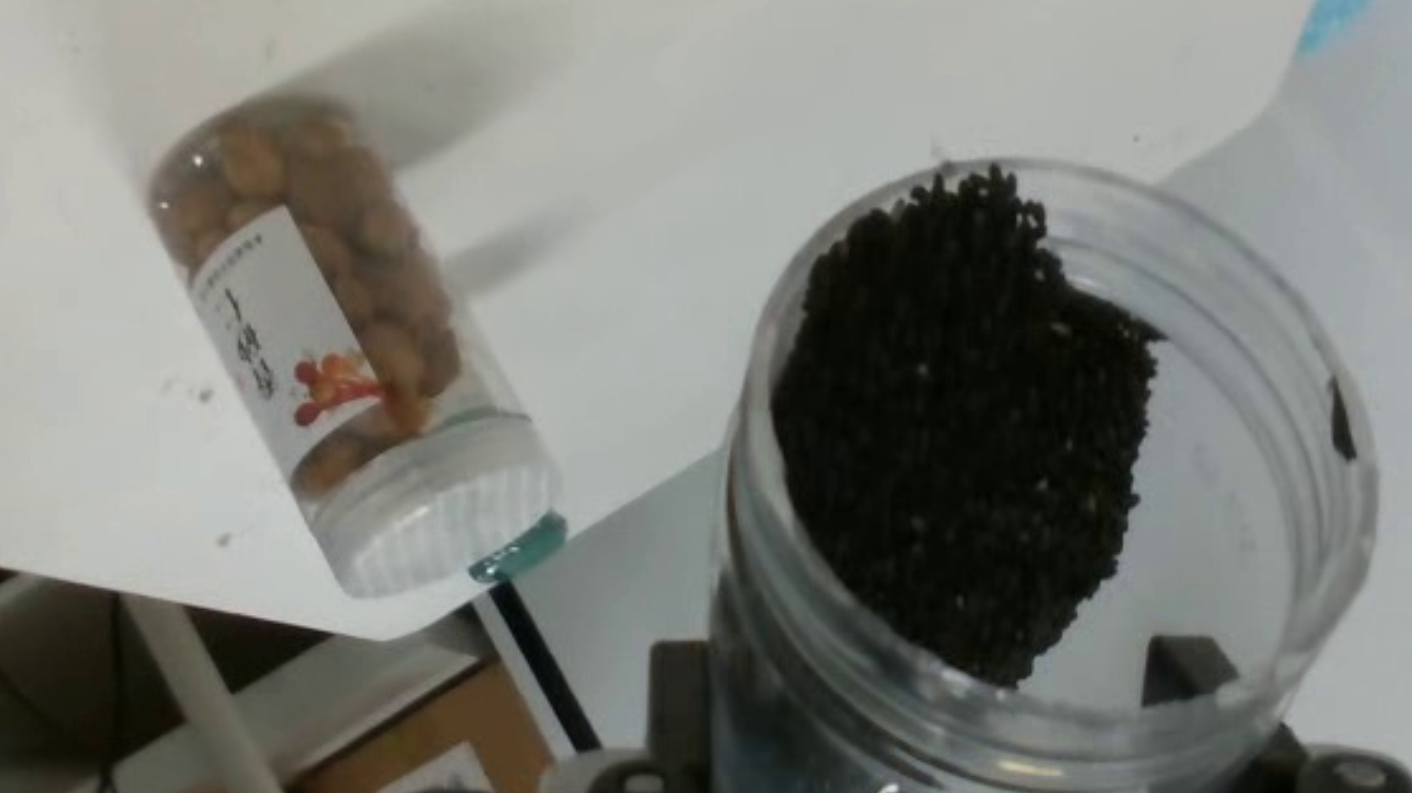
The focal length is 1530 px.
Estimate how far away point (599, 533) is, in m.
1.109
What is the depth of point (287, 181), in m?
0.399
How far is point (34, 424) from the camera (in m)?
0.490
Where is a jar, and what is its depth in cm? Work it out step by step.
Position in the image: (396, 431)
Endpoints: (228, 111), (467, 566)
Size in pixels = sqrt((467 - 228)^2 + (566 - 111)^2) = 514 px
Real size: about 13.5 cm
Distance = focal length * real size / size in pixels = 1530 * 13.5 / 514 = 40.2 cm
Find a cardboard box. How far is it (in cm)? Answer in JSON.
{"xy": [470, 735], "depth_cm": 145.9}
